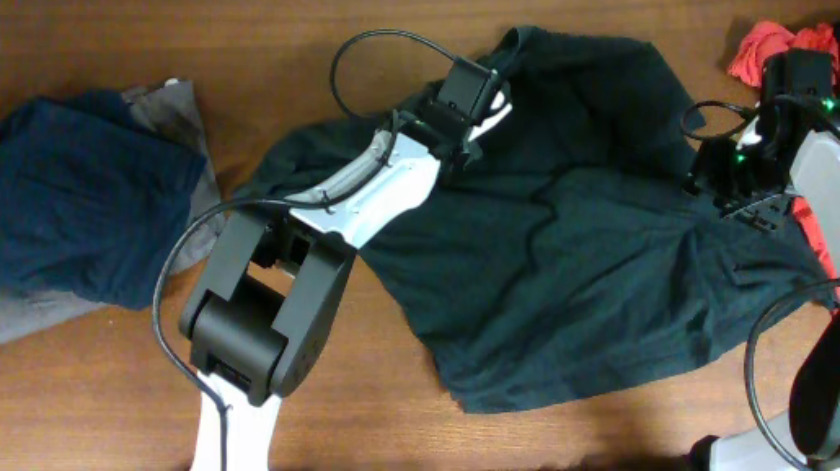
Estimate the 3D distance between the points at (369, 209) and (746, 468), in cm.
38.4
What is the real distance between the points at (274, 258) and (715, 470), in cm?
43.9
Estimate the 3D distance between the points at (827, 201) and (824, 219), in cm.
1.4
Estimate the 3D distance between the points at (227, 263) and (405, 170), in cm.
17.5
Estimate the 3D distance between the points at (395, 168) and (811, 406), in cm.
34.9
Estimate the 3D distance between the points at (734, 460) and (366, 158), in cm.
41.2
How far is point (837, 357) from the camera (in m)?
0.464
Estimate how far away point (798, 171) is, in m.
0.609
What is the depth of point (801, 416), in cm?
49.8
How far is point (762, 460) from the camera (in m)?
0.594
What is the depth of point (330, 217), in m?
0.543
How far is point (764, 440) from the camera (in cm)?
59.8
